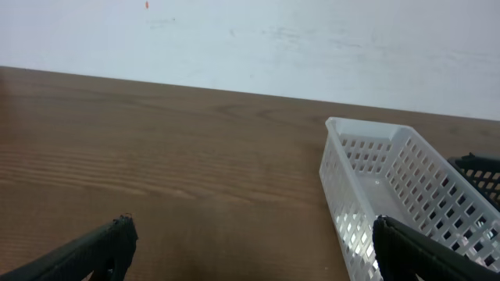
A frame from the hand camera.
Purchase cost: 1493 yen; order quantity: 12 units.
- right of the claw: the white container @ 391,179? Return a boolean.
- true
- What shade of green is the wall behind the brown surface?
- The wall is white, not green.
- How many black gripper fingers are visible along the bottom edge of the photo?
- Two gripper fingers
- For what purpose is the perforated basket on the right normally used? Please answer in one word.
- Storage
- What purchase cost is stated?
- 1493 yen
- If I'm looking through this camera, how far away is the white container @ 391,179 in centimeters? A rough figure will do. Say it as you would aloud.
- thirty-seven centimetres
